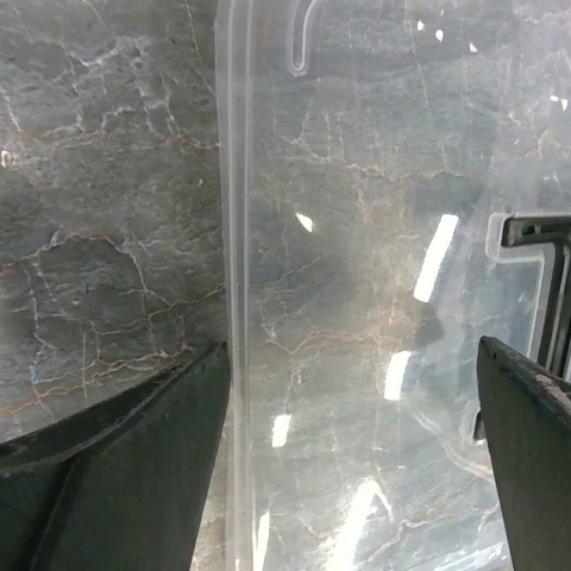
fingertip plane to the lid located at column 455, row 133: 0.066m
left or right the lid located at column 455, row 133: Right
